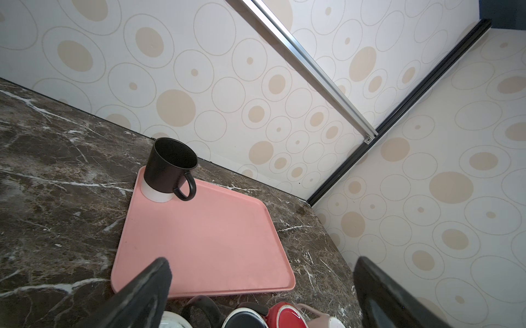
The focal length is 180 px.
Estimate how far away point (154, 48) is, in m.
0.45
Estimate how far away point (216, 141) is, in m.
0.64
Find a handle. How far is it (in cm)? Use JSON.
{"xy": [189, 176], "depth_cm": 35.4}
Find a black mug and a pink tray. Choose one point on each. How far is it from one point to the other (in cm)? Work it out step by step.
Black mug: pixel (181, 156), depth ≈ 40.4 cm
Pink tray: pixel (214, 235), depth ≈ 41.1 cm
Offset in the image plane ≈ 17.9 cm
Depth offset = 41.1 - 40.4 = 0.7 cm
Straight-line distance = √(offset in the image plane² + depth offset²) = √(17.9² + 0.7²) = 17.9 cm
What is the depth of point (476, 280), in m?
0.52
